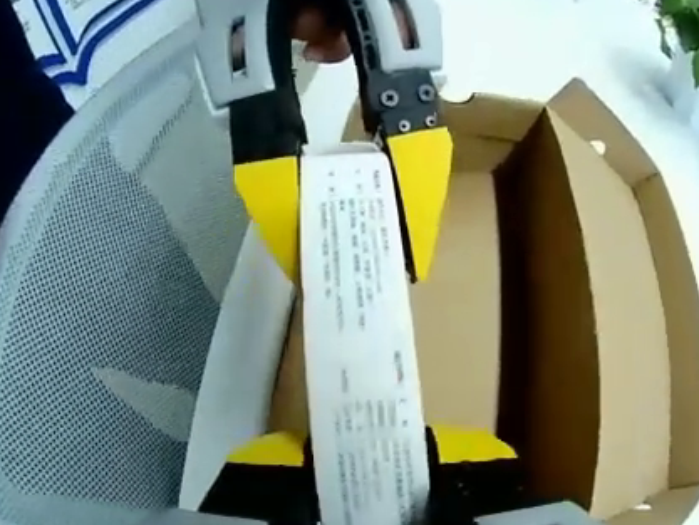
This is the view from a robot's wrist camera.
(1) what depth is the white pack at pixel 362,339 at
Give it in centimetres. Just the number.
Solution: 8.4
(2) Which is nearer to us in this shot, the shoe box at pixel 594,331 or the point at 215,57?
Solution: point at 215,57
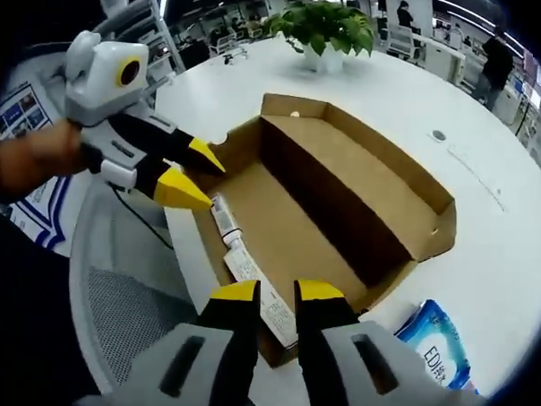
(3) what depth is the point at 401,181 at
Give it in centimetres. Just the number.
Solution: 24.1
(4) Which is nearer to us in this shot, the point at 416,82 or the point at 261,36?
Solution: point at 416,82
